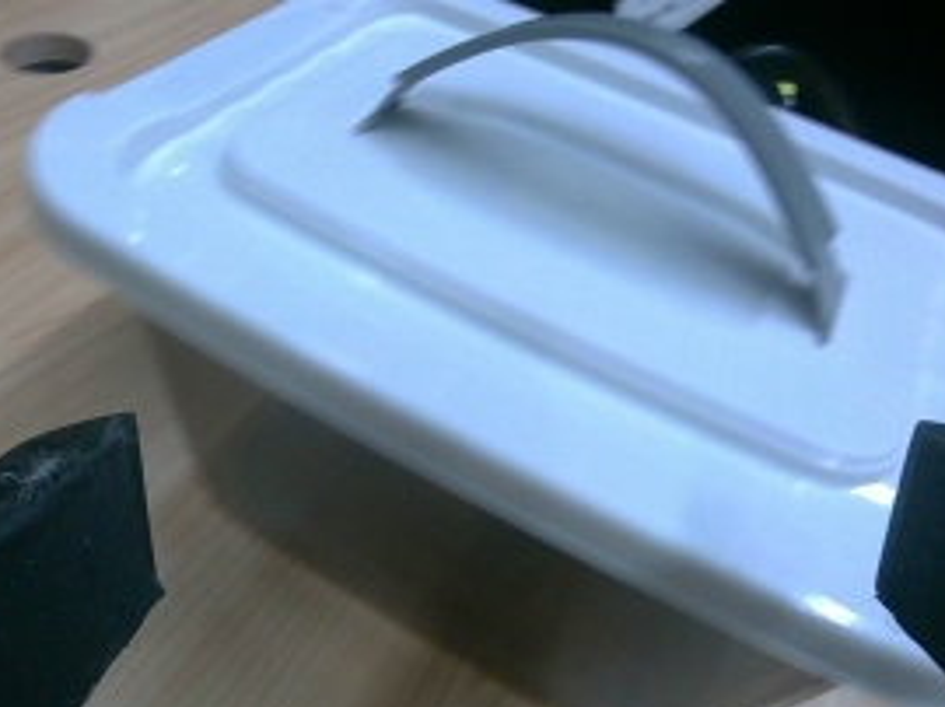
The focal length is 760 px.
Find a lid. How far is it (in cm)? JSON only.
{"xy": [512, 267], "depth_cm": 17.5}
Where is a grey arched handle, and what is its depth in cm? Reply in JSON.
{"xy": [677, 50], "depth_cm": 16.6}
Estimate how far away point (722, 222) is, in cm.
19.7
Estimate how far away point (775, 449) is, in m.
0.153
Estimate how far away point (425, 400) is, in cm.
15.3
